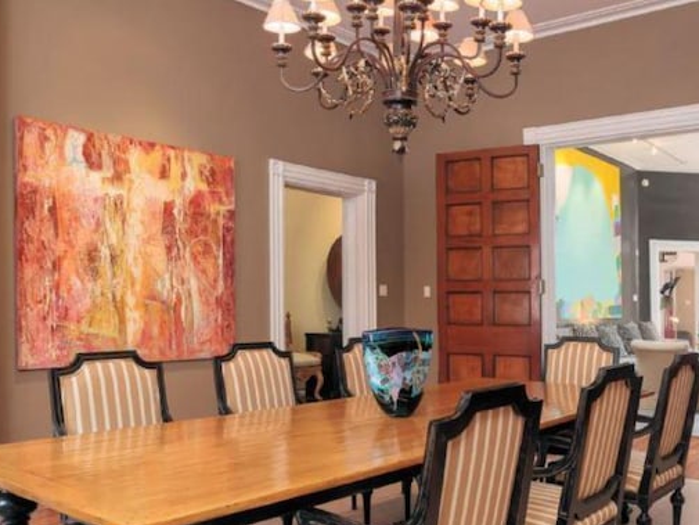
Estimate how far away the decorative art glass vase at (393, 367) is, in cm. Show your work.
Edge pixels: (399, 327), (399, 417)
Real size ≈ 34.8 cm
Size in the image = 417 - 327 = 90 px
Focal length ≈ 690 px
Distance = focal length * real size / size in the image = 690 * 34.8 / 90 = 266.8 cm
